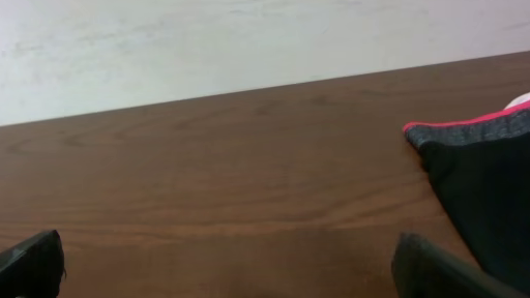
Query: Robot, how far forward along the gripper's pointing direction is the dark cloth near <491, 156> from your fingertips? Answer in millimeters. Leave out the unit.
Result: 228
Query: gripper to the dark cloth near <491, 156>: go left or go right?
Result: right
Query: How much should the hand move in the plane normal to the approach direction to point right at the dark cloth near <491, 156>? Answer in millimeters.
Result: right 266 / down 87
